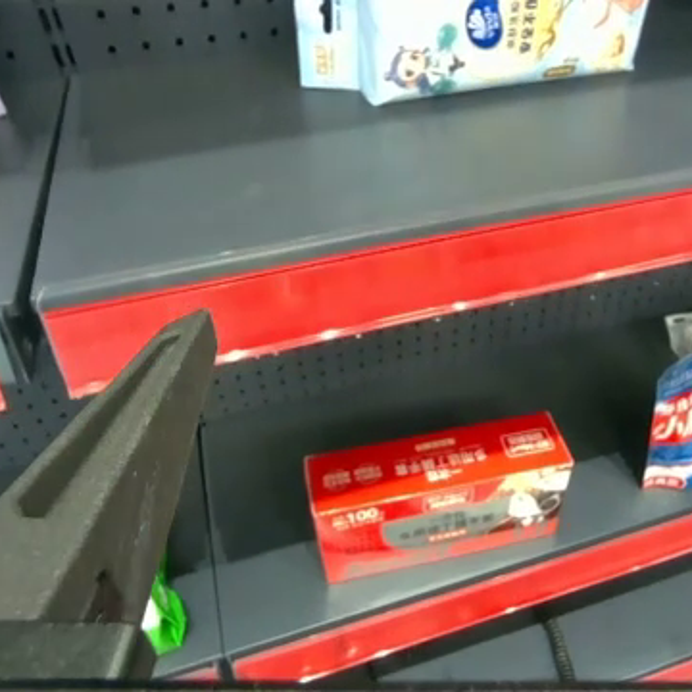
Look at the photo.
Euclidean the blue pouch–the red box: 26.6 cm.
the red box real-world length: 23.9 cm.
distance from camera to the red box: 55.8 cm.
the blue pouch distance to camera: 62.7 cm.
